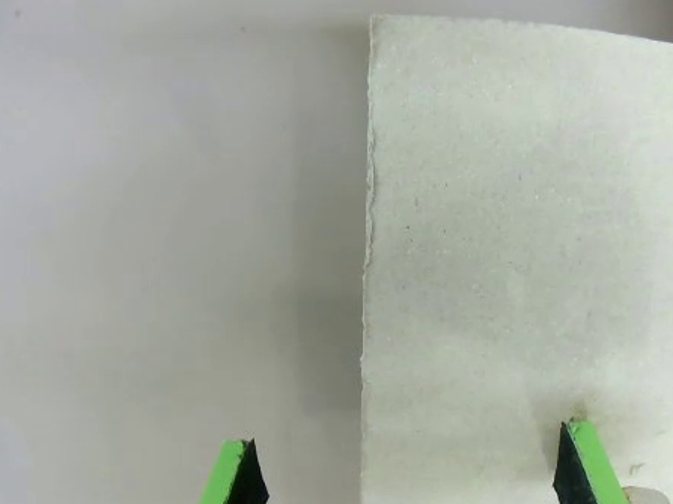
Of the point at <331, 119> and the point at <328, 491>, which one is farther from the camera?
Answer: the point at <328, 491>
At what distance from the camera does the point at <146, 160> appear?
Answer: 23.6 cm
Give me the range from the camera to the point at <371, 391>.
Answer: 13.1 cm
Of the point at <607, 282> and the point at <104, 307>, is the latter farther from the camera? (yes/no)
Answer: yes
